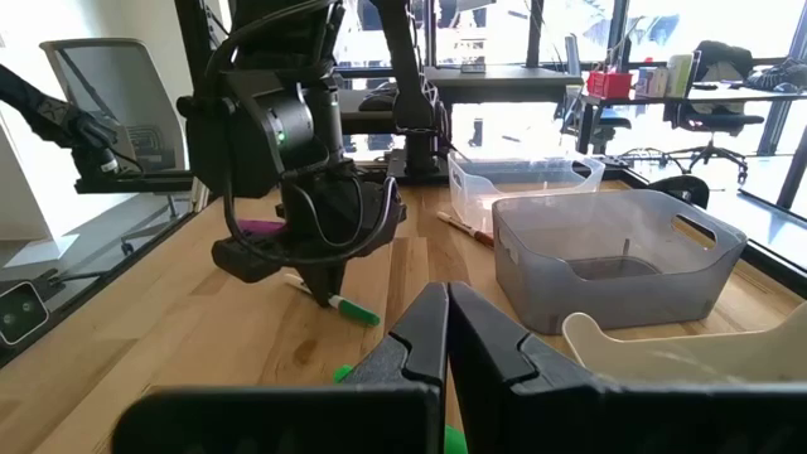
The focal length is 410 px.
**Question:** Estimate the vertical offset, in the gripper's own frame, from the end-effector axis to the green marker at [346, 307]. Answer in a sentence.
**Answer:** The TCP, moving up or down in the end effector's frame to center on the green marker at [346, 307], needs to go 155 millimetres down.

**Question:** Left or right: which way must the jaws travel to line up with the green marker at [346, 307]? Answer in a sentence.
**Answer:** In this image, the green marker at [346, 307] sits on the gripper's left.

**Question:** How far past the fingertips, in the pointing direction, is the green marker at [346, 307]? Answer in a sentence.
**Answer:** The green marker at [346, 307] lies ahead of the gripper tips, along the gripper axis, by 247 millimetres.

